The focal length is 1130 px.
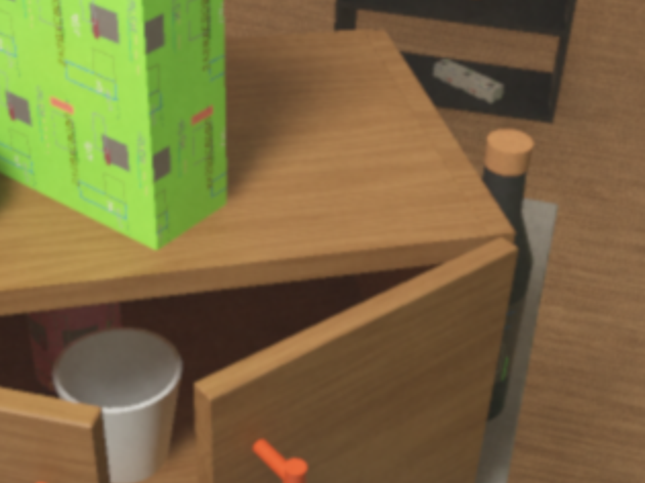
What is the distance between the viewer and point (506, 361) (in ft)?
2.718

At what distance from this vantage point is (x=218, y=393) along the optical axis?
0.537 m

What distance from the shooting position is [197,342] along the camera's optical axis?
895 millimetres

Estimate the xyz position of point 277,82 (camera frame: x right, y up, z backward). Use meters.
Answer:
(-0.031, 0.109, -0.791)

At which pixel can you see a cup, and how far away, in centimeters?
(125, 381), 79.9 centimeters

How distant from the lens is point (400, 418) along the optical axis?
0.655 meters

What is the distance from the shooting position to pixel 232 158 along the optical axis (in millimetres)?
709

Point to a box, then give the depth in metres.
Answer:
[89,9], 0.567 metres

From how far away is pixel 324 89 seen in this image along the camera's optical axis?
30.99 inches

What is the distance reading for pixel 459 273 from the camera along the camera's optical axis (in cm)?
62.3

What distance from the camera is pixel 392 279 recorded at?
2.818 feet
